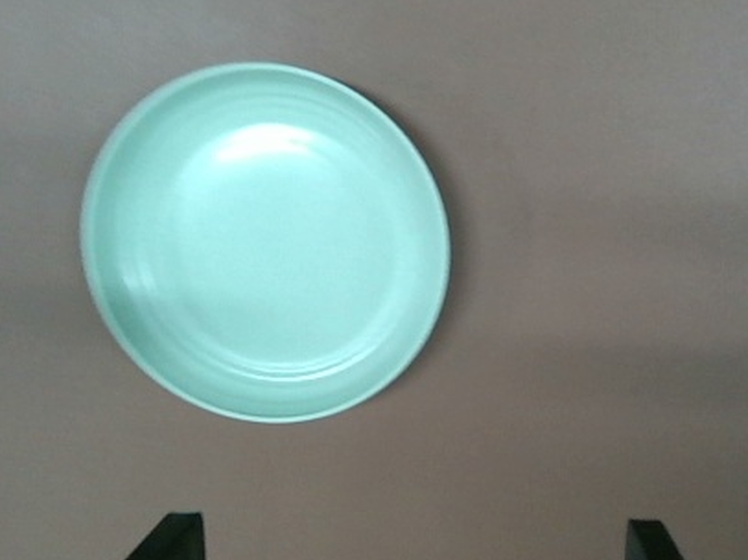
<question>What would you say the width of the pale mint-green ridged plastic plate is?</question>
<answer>around 20.0 centimeters</answer>
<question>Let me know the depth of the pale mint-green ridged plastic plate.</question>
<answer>around 41.3 centimeters</answer>
